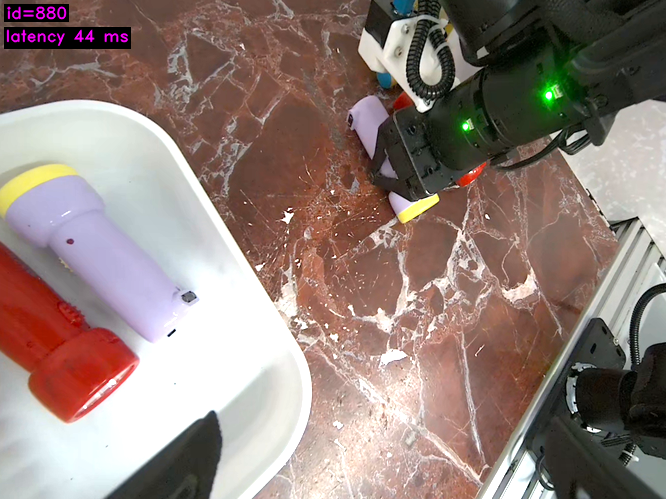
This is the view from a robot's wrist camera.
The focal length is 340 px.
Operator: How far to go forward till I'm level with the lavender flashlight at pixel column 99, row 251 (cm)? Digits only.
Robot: 12.6
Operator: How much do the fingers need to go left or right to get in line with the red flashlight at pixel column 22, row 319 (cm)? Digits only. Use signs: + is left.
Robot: +20.5
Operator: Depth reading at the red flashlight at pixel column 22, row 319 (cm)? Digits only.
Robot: 19.2
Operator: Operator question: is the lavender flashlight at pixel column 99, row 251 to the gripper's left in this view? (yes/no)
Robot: yes
